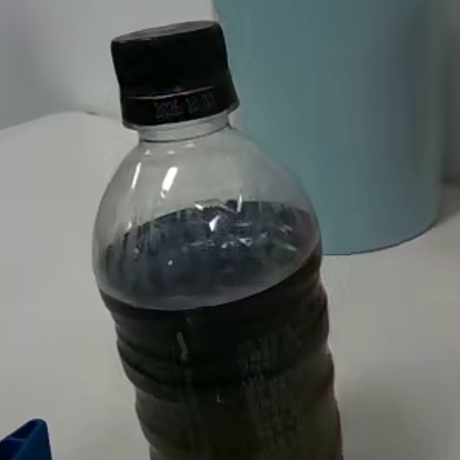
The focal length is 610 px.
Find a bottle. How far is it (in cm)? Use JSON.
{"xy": [208, 274], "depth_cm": 15.7}
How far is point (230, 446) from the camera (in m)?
0.179
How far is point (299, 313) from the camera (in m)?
0.170
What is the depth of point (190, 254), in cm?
15.7
